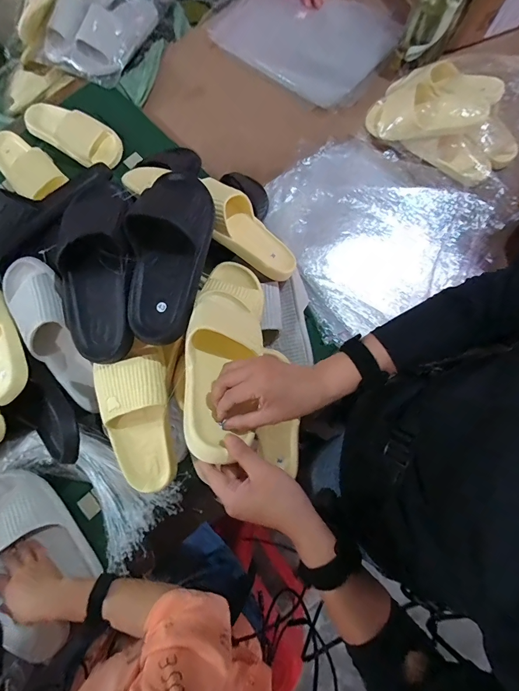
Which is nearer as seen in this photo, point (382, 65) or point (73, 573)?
point (73, 573)

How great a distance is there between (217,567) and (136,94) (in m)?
1.04

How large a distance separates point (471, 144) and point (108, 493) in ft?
3.24

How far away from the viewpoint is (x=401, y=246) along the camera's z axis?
70.3cm

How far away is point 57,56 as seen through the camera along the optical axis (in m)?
0.82

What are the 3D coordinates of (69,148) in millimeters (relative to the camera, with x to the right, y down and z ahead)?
(-406, -422, 747)

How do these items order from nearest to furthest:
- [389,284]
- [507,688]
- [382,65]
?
[507,688]
[389,284]
[382,65]

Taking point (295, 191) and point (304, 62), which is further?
point (304, 62)

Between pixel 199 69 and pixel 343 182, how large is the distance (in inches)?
17.29

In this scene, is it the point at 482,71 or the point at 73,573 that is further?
the point at 482,71

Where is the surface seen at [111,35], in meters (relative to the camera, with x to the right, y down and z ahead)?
(-0.329, -0.690, 0.777)

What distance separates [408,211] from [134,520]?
776 millimetres

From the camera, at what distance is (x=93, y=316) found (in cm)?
49.4

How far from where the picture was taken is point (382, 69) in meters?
0.82

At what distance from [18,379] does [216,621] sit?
1.422 ft

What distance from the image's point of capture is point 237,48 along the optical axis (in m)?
1.07

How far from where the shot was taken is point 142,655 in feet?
1.43

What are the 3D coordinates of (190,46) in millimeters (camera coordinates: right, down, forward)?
(-156, -677, 789)

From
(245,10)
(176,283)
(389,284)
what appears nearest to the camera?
(176,283)

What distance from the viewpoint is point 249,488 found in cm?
35.5

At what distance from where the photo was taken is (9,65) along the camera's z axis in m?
0.90

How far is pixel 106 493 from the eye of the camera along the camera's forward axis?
1.998 ft

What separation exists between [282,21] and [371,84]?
314mm
